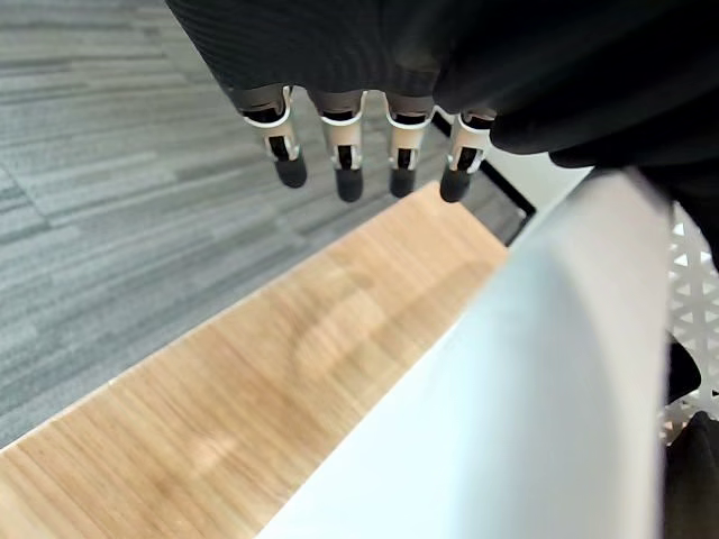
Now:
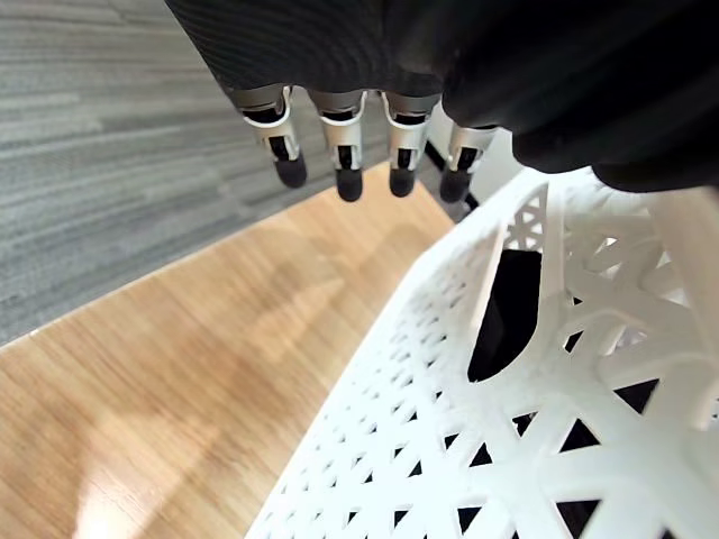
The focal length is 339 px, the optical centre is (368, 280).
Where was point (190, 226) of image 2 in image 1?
[252, 259]
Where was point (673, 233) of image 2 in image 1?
moved
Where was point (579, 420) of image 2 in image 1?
moved
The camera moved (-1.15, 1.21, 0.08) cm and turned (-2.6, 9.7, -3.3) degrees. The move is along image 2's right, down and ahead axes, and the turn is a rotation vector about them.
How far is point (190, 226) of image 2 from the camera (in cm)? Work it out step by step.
Same point in image 1: (252, 259)
Lens distortion: small
With the camera's turn undone = (252, 259) rotated by (2.6, -9.7, 3.3) degrees = (185, 232)
Shift in y = 232 - 226 = 6 px, too small to triangulate
Depth ≈ 62.6 cm
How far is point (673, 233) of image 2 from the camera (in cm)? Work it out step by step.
Same point in image 1: it moved, so can't triangulate
Depth ≈ 6.1 cm
